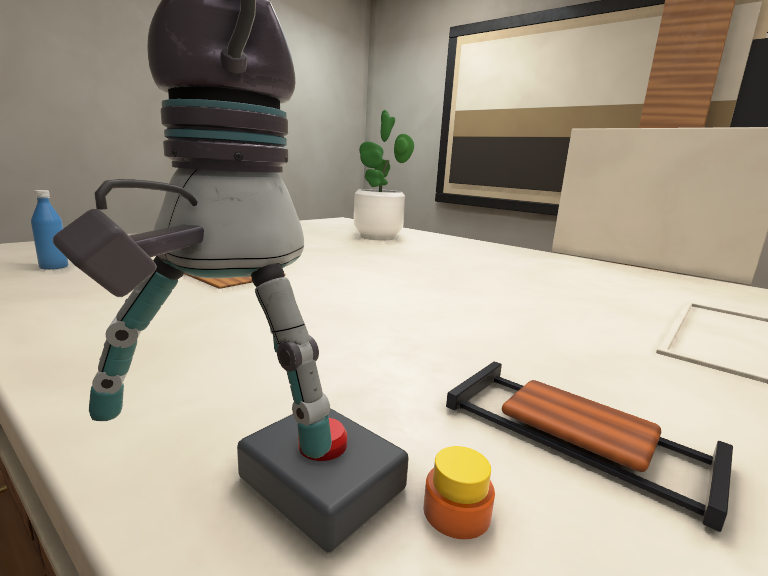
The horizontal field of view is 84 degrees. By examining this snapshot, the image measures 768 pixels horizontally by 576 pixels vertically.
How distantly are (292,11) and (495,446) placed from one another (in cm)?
341.3

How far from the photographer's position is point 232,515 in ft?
1.391

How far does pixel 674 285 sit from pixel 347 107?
2967 mm

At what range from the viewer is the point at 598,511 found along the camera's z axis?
456mm

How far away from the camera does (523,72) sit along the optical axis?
2.809 m

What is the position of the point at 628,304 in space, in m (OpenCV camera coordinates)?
(0.691, 0.047, 1.208)

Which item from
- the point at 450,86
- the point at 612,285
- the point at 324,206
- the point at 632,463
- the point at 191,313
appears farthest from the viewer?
the point at 324,206

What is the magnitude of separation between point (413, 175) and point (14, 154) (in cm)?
257.8

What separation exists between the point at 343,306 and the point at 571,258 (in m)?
1.198

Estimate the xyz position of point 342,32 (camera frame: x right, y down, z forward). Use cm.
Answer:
(-33.3, -204.9, 343.0)

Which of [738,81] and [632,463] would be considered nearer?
[632,463]

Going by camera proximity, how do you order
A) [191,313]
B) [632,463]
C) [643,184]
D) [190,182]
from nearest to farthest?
[190,182] < [632,463] < [191,313] < [643,184]

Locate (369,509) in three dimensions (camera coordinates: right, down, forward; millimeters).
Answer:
(-14, 216, 417)

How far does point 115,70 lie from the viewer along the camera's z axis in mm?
2328

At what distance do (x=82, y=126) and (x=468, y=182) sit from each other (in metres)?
2.425

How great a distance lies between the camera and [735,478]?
1.702 feet

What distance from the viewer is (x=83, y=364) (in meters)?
0.702

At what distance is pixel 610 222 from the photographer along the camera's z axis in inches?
69.68

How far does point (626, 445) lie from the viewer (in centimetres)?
51.2

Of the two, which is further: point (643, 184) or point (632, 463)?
point (643, 184)

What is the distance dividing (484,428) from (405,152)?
5.104 feet

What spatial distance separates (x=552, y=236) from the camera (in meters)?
2.963

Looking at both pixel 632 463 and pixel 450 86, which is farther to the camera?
pixel 450 86
